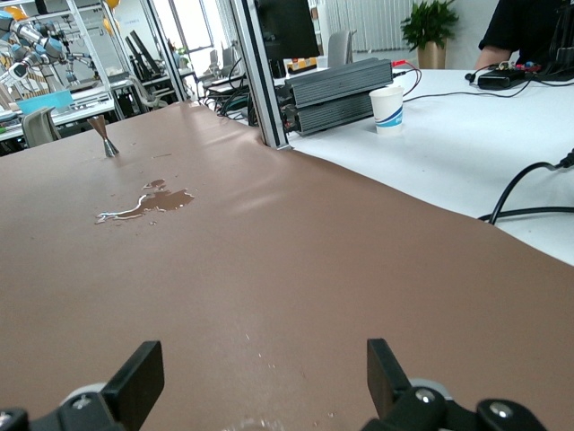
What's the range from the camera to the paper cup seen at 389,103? 27.1 in.
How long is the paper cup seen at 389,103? 3.9 in.
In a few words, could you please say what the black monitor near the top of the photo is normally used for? Displaying a computer's output
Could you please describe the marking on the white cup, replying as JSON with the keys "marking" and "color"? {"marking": "printed curved band design", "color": "blue"}
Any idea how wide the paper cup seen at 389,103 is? 2.4 in.
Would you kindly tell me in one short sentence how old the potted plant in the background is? I'm sorry, but the plant's age can't be told from the photo.
